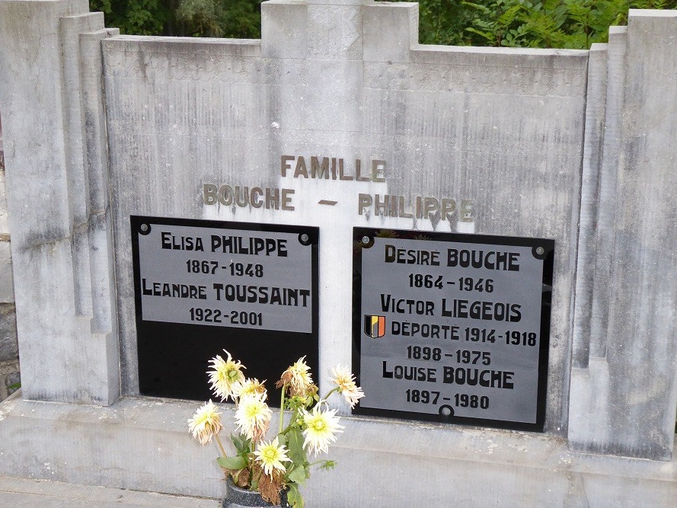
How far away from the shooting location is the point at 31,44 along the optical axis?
174 inches

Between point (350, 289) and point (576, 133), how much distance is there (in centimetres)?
126

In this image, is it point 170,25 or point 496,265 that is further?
point 170,25

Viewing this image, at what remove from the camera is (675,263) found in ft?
13.1

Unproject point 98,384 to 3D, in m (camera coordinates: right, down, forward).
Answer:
(-1.21, 0.66, 4.75)

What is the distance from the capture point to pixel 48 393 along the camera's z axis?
4828 mm

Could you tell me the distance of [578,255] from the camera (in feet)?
13.7

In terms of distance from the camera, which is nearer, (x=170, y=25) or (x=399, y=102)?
(x=399, y=102)

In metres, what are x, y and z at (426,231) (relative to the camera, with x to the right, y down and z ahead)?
(0.41, -0.11, 4.32)

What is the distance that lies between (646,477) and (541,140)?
5.07 feet

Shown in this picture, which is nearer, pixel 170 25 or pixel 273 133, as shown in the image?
pixel 273 133

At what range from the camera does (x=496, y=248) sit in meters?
4.27

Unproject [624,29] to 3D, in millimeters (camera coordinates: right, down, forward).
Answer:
(1187, -931, 3893)

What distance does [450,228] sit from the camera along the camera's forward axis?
4293 mm

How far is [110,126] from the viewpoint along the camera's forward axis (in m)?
4.57

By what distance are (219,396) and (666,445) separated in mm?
2167

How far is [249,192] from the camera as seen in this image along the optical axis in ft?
14.7

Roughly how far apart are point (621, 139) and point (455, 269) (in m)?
0.93

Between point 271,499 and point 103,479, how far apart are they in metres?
1.61

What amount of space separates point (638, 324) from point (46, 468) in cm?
297

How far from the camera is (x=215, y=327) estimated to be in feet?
15.3
